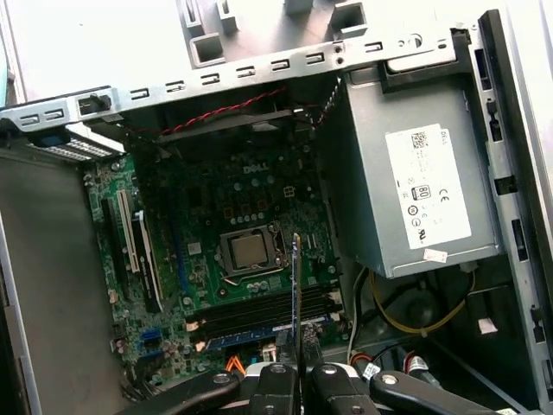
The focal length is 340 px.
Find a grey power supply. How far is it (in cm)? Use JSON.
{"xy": [423, 181], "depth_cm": 22.6}
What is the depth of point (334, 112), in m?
0.271
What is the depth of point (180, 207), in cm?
36.5
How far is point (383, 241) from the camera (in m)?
0.226
